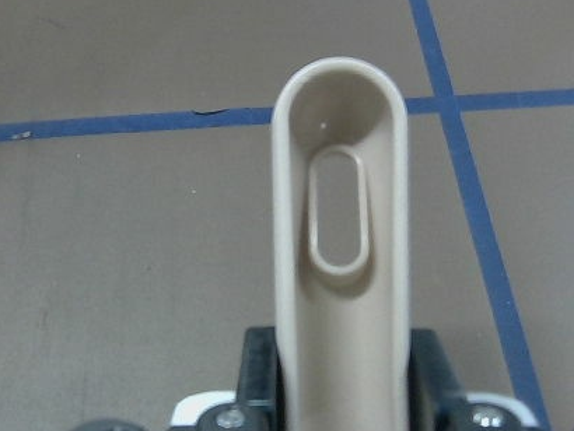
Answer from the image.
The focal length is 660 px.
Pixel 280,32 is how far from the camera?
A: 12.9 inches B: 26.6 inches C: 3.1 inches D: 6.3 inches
A
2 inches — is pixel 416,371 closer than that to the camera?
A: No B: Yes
A
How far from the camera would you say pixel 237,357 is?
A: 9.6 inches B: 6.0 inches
A
